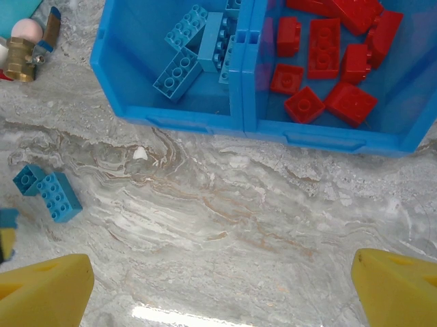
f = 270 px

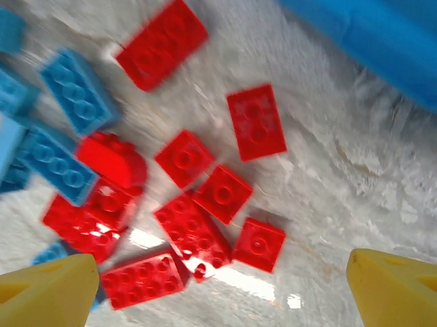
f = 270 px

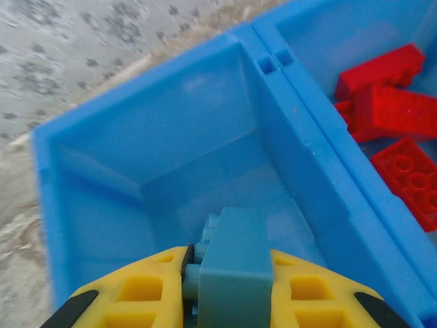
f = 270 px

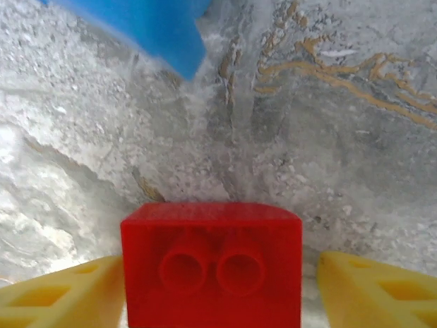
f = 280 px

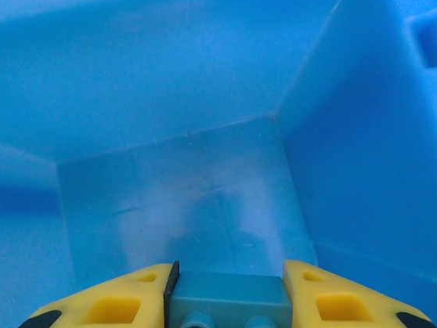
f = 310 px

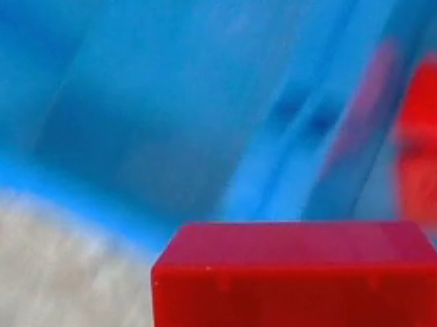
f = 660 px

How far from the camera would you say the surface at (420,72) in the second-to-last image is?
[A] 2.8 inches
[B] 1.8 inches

[A] 2.8 inches

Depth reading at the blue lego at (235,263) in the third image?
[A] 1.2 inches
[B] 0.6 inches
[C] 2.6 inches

[C] 2.6 inches

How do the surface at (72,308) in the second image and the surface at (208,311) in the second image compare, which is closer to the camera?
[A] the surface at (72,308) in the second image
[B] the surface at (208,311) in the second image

[A] the surface at (72,308) in the second image

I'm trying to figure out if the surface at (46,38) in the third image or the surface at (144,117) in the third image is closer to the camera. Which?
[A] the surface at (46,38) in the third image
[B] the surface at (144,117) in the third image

[B] the surface at (144,117) in the third image

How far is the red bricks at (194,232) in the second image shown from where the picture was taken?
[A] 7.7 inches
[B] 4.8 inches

[A] 7.7 inches

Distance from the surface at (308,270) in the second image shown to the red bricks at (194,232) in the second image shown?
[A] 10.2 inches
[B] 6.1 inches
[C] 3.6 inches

[C] 3.6 inches

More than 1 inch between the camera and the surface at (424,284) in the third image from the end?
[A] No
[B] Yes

[B] Yes

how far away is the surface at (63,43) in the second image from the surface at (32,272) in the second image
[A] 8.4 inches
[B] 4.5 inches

[A] 8.4 inches

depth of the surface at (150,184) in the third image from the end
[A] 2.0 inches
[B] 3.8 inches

[B] 3.8 inches

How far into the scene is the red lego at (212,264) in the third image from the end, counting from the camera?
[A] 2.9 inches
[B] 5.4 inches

[A] 2.9 inches

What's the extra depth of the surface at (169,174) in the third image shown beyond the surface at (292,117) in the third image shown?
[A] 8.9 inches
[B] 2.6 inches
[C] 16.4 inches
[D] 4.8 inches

[D] 4.8 inches

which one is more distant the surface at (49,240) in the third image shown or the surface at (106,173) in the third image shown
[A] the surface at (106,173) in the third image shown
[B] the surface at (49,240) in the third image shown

[A] the surface at (106,173) in the third image shown

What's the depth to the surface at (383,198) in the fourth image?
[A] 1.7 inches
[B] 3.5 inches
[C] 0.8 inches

[B] 3.5 inches

